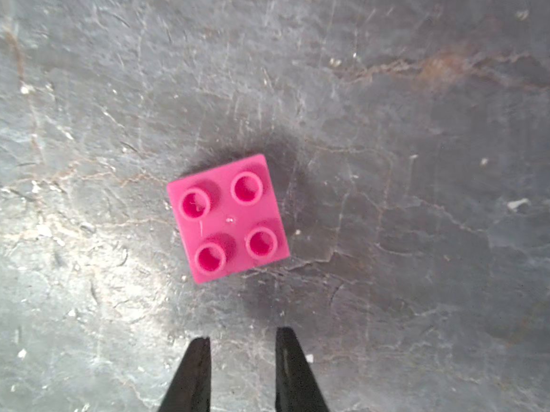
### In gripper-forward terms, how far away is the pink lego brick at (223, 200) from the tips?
about 0.9 in

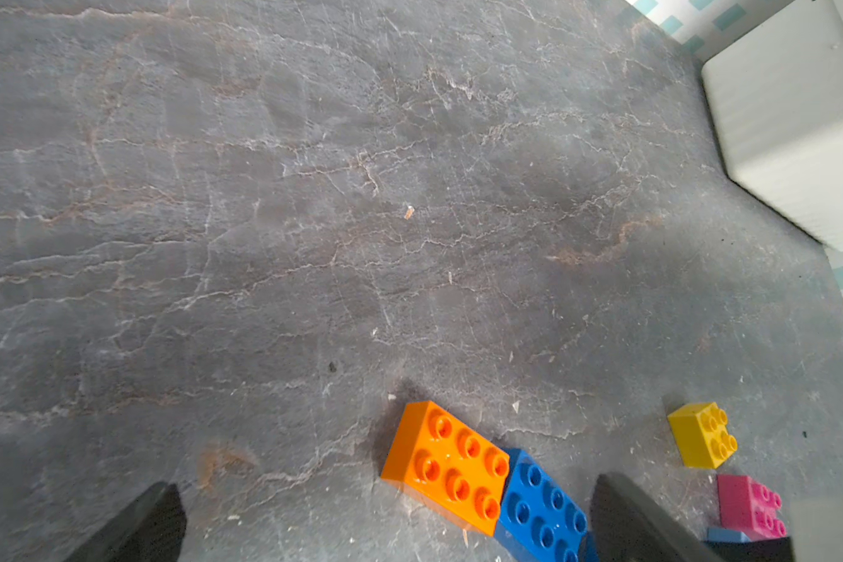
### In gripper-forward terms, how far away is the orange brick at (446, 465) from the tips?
about 2.2 in

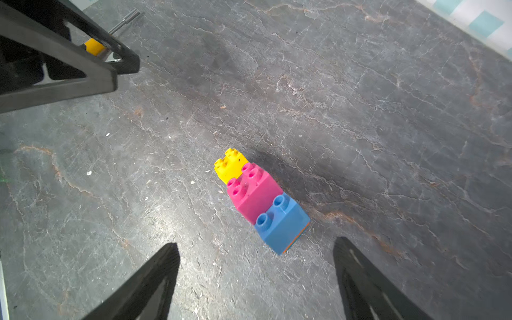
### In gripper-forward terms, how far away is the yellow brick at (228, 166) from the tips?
about 3.7 in

